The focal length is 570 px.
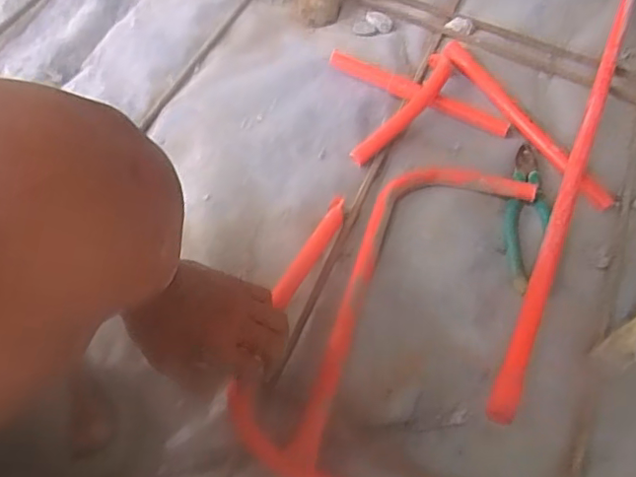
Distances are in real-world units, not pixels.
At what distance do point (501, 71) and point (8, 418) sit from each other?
756mm

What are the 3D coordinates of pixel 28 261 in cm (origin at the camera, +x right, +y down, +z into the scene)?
(-10.2, 0.8, 20.1)

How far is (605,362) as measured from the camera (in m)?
0.570

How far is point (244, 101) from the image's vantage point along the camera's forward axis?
78.4 cm

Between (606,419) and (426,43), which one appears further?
(426,43)

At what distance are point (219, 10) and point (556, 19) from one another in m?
0.535

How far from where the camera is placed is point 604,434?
533 mm

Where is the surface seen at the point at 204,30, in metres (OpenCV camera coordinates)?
(-0.175, -0.321, 0.878)

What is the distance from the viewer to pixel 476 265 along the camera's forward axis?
25.08 inches

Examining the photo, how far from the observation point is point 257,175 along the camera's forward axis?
712 mm

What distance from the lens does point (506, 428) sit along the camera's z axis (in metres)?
0.540

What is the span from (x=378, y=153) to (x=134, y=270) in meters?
0.523

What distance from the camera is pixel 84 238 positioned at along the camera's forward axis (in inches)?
8.20

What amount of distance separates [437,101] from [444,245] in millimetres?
225

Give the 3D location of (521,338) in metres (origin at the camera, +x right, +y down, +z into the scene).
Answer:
(0.201, 0.099, 0.564)

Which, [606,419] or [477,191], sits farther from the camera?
[477,191]

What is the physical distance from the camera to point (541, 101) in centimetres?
80.5

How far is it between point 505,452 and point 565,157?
0.371 m

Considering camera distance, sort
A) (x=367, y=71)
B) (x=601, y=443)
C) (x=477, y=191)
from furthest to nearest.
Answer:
(x=367, y=71) → (x=477, y=191) → (x=601, y=443)

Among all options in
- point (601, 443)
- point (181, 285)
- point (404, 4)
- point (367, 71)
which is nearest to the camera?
point (181, 285)

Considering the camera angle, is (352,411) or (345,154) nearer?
(352,411)

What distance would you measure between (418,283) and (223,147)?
308 millimetres

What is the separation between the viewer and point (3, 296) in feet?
0.669
